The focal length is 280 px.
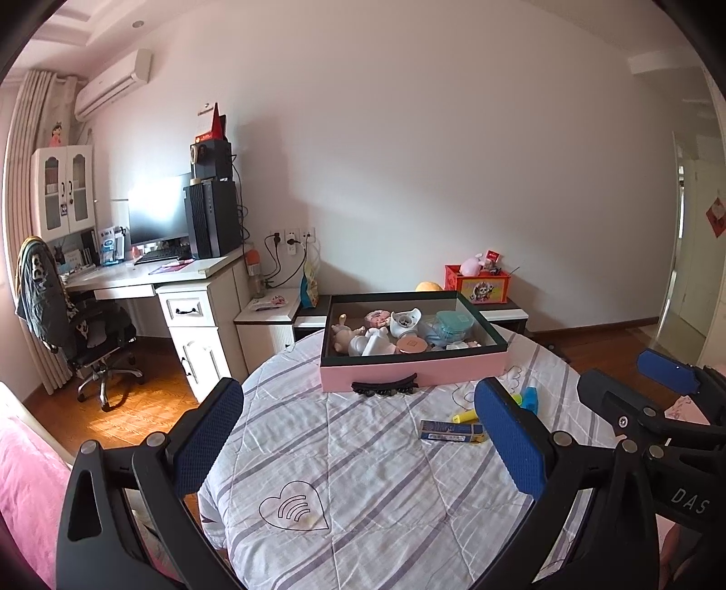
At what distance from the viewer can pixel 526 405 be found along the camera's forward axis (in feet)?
0.99

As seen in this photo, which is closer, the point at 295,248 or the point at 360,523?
the point at 360,523

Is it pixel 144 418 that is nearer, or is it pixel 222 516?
pixel 222 516

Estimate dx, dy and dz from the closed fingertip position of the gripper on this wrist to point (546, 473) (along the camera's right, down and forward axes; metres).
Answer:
(0.053, 0.014, -0.078)

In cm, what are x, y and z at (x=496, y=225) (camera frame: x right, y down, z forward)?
(82.2, -43.0, 145.5)

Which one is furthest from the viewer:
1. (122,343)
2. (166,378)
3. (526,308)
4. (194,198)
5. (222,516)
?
(526,308)

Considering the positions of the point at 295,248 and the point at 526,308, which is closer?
the point at 295,248

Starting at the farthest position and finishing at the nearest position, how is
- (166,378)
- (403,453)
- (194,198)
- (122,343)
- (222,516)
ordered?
(166,378) → (122,343) → (194,198) → (403,453) → (222,516)

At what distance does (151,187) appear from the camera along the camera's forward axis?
1239 mm

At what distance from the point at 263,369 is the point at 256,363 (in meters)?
1.01

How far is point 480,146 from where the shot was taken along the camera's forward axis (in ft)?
4.28

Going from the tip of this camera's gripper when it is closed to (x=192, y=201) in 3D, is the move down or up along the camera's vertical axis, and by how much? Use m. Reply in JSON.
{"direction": "up", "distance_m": 0.489}

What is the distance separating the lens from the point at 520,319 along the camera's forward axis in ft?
4.10

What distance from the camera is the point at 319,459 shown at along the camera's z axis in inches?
10.75

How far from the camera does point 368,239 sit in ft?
4.93

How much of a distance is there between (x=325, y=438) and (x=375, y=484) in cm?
8.9

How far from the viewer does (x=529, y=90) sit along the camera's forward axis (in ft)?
3.74

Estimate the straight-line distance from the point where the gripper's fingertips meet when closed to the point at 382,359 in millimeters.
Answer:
250

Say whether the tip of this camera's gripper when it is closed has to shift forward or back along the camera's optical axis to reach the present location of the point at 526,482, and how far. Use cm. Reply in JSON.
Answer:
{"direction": "back", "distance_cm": 7.2}

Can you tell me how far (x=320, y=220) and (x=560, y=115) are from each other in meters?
1.77

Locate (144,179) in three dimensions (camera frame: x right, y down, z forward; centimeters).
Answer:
(-142.7, -80.1, 135.6)

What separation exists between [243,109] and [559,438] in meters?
1.77

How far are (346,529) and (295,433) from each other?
0.14 m

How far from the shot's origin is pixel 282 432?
12.18 inches

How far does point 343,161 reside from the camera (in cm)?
136.0

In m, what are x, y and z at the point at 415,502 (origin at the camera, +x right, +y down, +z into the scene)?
(0.058, 0.198, 0.215)

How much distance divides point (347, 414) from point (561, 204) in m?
1.87
